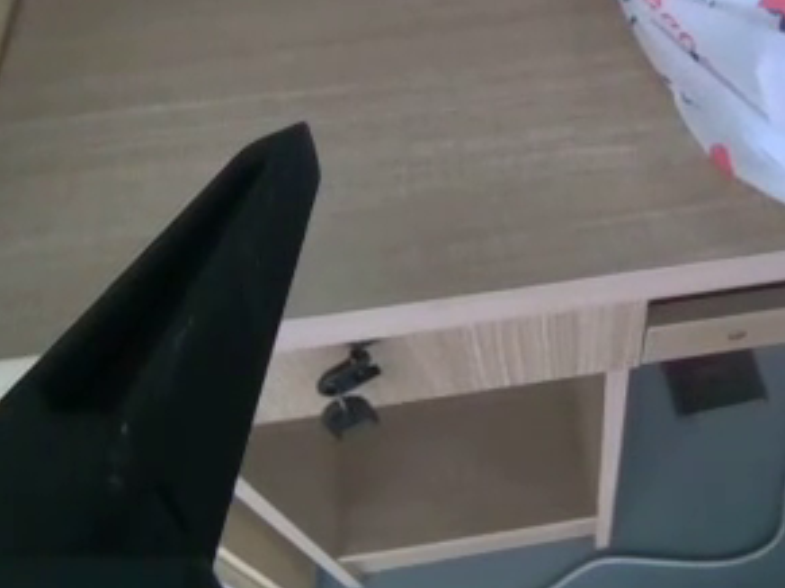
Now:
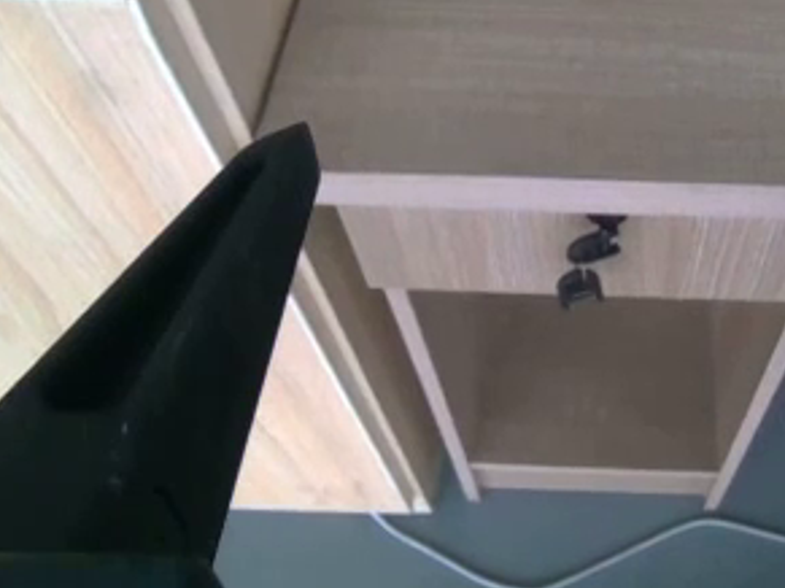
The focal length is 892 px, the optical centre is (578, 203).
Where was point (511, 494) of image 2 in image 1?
[394, 574]
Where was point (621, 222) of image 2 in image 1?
[372, 346]
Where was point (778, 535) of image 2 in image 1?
[672, 560]
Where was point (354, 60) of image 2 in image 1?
[42, 217]
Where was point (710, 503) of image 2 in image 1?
[600, 541]
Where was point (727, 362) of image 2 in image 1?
[583, 407]
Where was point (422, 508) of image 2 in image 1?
out of view
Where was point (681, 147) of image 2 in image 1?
[415, 259]
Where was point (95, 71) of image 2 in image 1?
out of view
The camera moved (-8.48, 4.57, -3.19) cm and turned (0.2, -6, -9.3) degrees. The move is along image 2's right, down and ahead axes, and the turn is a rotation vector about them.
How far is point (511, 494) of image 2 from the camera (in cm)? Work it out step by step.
In image 1: (394, 574)
Lens distortion: small
Without the rotation = (394, 574) rotated by (-0.2, 6, 9.3) degrees = (433, 544)
Disparity in x = 433 - 511 = -78 px
Pixels from centre = 433 - 578 = -145 px
Depth = (focal length * move right - pixels from centre * move ahead) / disparity = (892 * (-8.48) - (-145) * (-3.19)) / (-78) = (-7564.16 - 462.55) / (-78) = -8026.71 / (-78) = 102.9 cm
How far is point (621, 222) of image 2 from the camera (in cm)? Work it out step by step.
In image 1: (372, 346)
Lens distortion: small
Without the rotation = (372, 346) rotated by (-0.2, 6, 9.3) degrees = (448, 319)
Disparity in x = 448 - 621 = -173 px
Pixels from centre = 448 - 578 = -130 px
Depth = (focal length * move right - pixels from centre * move ahead) / disparity = (892 * (-8.48) - (-130) * (-3.19)) / (-173) = (-7564.16 - 414.7) / (-173) = -7978.86 / (-173) = 46.1 cm
